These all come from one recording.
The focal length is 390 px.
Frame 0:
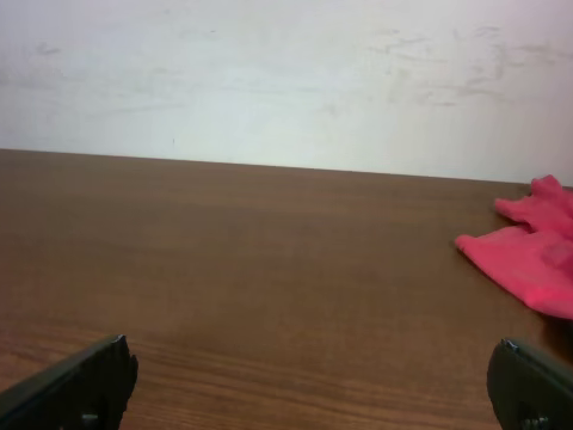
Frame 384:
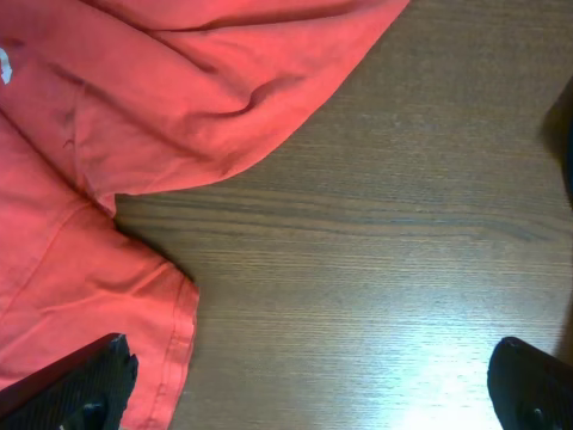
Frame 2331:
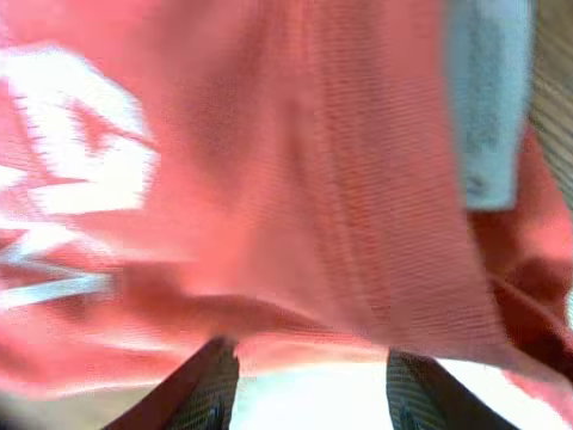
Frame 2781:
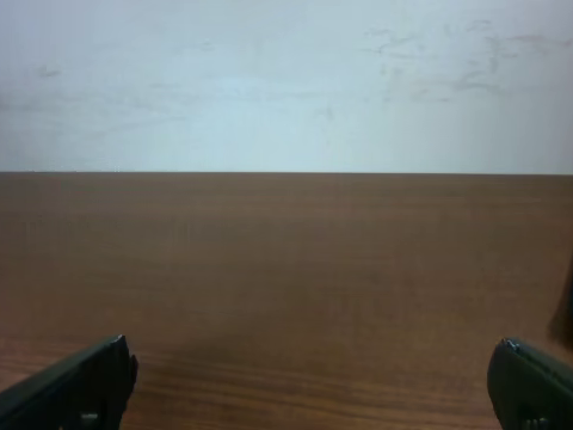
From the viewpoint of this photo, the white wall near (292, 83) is 22.9 inches away.
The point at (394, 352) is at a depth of 12.1 inches.
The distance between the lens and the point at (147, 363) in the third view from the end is 12.4 inches.
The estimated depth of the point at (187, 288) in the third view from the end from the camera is 12.1 inches.
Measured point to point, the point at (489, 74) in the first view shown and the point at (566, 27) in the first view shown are 3.9 inches apart.
